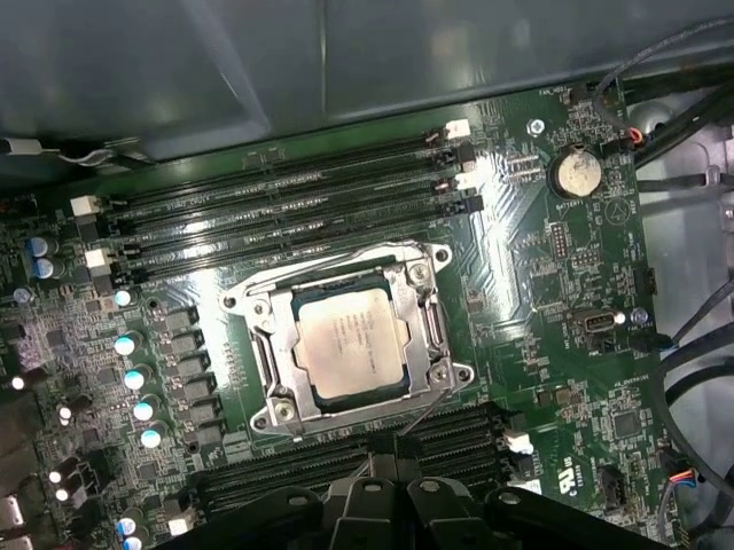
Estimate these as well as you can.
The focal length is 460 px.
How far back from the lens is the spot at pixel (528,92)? 200 millimeters
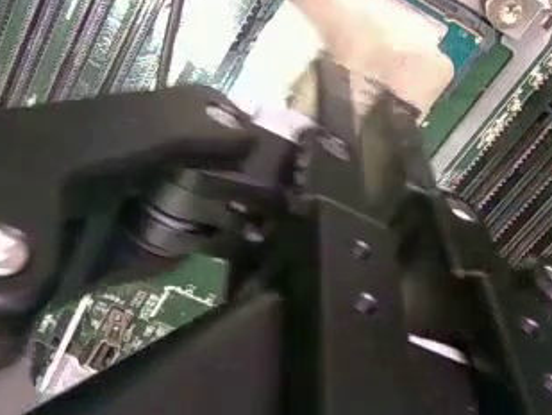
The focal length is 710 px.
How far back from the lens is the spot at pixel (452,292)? 104 millimeters
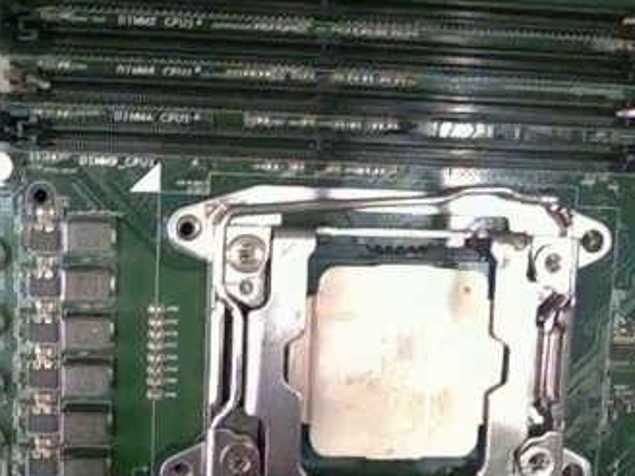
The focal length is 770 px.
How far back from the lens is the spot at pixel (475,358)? 179 millimeters
